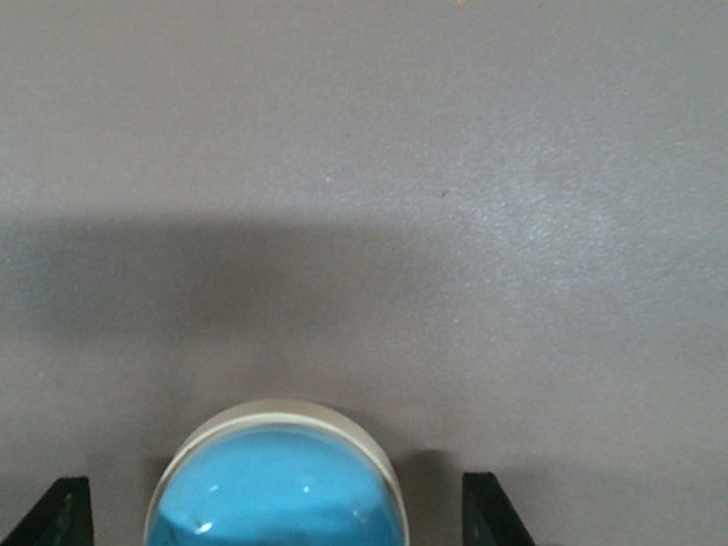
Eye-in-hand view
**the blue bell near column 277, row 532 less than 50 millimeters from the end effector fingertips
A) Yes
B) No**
A)

